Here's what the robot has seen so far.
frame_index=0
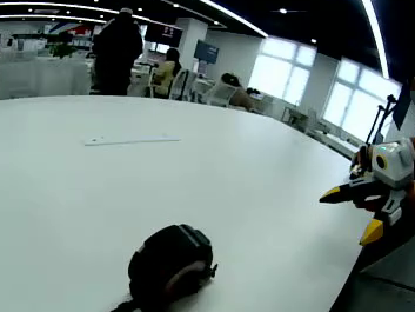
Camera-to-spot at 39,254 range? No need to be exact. Roughly 228 mm.
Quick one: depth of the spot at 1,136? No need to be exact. Roughly 473 mm.
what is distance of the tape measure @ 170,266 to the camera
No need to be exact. Roughly 200 mm.
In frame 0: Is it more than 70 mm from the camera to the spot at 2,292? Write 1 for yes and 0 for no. 1
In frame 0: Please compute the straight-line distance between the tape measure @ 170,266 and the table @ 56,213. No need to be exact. Roughly 212 mm.
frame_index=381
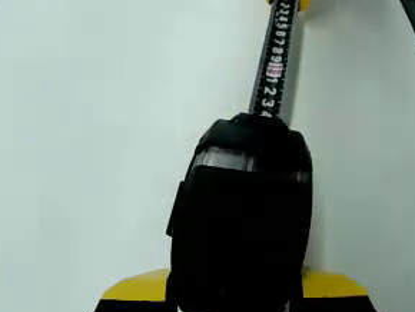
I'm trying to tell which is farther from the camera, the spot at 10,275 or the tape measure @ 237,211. The spot at 10,275.
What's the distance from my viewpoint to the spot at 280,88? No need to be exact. Roughly 213 mm.
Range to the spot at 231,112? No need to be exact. Roughly 213 mm.
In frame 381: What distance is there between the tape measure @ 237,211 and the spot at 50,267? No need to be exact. Roughly 141 mm.
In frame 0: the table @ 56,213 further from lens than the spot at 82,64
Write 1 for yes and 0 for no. 0
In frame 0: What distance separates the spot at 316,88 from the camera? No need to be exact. Roughly 5378 mm.
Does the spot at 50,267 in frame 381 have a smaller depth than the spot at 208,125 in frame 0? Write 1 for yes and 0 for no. 1
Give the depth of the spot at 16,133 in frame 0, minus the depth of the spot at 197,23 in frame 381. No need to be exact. 242 mm.
